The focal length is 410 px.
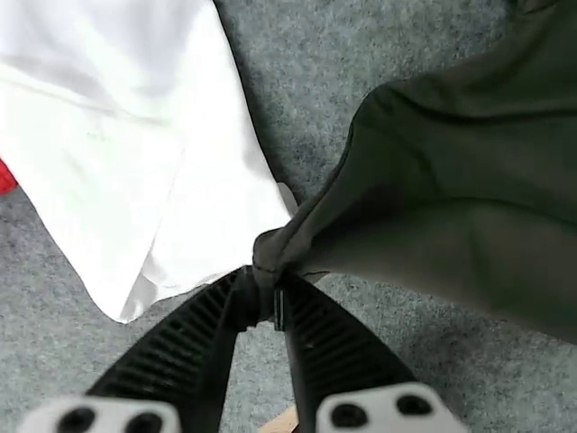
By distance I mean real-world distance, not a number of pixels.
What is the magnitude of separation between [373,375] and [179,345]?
4.3 cm

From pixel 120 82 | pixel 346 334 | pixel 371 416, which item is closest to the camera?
pixel 371 416

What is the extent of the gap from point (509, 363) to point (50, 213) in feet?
0.898

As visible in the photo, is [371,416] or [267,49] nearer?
[371,416]

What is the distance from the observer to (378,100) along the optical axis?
0.655 ft

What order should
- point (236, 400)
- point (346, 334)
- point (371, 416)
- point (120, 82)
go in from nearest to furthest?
point (371, 416) < point (346, 334) < point (120, 82) < point (236, 400)

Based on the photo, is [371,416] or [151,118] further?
[151,118]

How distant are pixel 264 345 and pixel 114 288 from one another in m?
0.100

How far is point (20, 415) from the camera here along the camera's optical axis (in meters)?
0.290

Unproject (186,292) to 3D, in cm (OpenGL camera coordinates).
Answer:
(-5.4, -4.8, -24.1)

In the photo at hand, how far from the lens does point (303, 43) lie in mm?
199

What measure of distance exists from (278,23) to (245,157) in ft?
0.222

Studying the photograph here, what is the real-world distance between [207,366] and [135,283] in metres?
0.142

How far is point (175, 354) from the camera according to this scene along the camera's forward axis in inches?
3.61

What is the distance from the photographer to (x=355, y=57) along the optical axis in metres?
0.200

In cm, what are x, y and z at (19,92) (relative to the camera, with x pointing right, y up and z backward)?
(-10.8, 5.0, -17.2)

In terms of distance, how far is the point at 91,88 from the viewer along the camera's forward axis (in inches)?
7.12

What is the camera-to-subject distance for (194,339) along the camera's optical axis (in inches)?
3.78

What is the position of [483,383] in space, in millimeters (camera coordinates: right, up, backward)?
(130, -109, -260)

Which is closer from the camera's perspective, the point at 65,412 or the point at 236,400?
the point at 65,412

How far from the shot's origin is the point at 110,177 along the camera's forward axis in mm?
195

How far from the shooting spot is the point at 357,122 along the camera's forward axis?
0.200m

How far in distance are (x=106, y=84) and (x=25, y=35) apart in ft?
0.116
